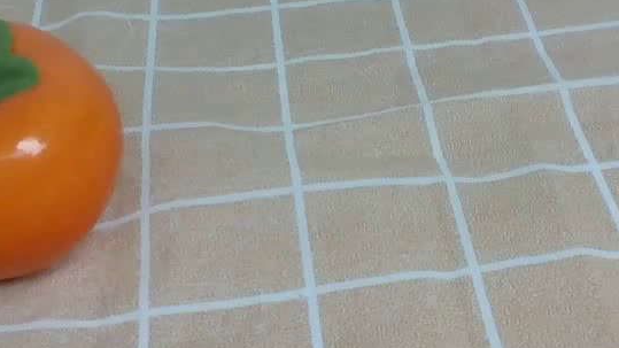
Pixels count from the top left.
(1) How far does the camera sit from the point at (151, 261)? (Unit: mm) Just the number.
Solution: 317
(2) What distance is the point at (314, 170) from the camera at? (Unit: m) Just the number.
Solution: 0.343
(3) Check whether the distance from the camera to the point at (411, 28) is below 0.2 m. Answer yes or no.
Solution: no
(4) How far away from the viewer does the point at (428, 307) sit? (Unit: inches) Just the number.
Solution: 11.6
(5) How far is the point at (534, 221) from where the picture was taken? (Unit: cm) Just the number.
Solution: 31.7
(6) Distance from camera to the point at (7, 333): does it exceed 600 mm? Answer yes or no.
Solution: no
